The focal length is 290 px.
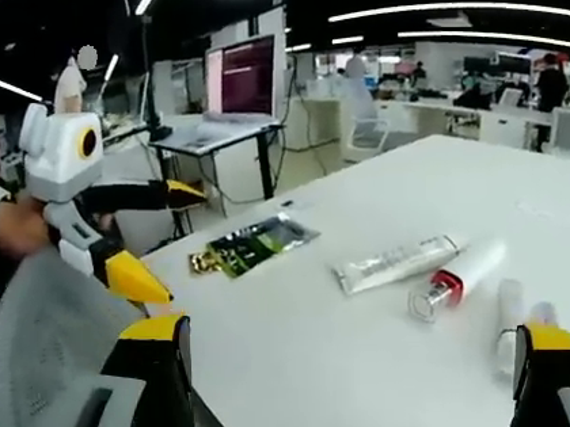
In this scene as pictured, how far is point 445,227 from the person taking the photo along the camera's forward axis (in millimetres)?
413

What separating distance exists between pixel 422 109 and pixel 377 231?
2646 millimetres

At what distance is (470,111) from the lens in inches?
73.81

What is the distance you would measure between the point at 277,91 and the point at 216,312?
555mm

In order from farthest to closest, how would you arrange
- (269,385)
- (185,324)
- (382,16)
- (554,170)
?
(382,16) > (554,170) > (269,385) > (185,324)

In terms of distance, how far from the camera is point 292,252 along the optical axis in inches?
16.22

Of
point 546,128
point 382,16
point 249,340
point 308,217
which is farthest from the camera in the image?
point 382,16

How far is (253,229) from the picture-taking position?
485 millimetres

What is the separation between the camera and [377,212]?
0.49 meters

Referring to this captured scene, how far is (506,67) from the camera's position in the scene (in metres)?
3.13

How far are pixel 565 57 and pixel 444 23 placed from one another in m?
2.40

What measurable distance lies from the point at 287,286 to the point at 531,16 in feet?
18.95

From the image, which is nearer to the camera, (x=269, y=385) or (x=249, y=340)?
(x=269, y=385)

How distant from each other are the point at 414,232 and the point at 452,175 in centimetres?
31.3

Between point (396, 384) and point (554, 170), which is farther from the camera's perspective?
point (554, 170)

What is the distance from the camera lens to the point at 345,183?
63.2 centimetres

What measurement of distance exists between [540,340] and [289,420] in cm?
19.8

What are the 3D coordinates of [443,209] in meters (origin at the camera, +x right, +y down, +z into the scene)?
(0.286, -0.004, 0.467)

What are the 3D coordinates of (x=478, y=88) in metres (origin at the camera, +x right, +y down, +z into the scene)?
(1.597, -1.068, 1.859)

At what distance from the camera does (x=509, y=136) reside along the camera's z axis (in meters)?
1.65

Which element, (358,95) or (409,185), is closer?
(409,185)

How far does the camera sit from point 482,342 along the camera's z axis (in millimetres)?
211

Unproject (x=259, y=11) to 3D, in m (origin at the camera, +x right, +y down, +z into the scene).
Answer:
(-0.082, -0.446, 0.530)
